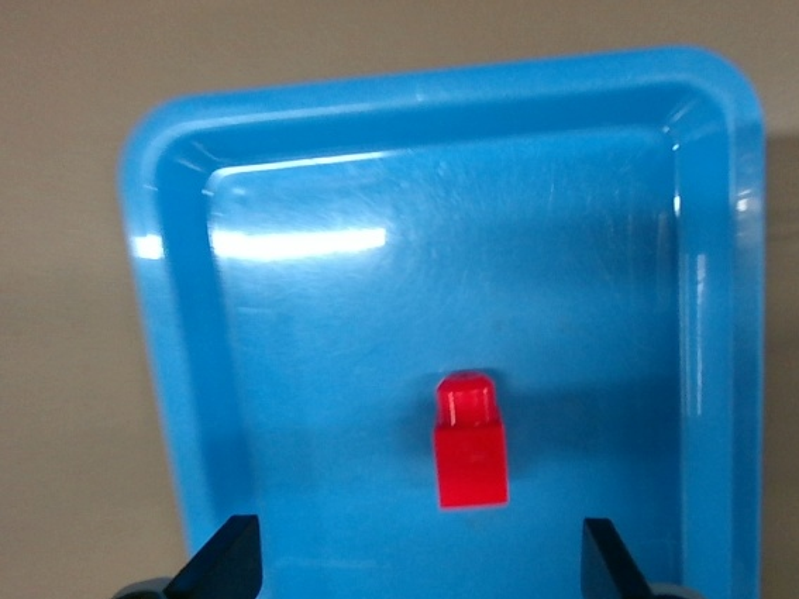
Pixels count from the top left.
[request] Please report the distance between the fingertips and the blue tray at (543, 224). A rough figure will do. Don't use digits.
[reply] fifteen centimetres
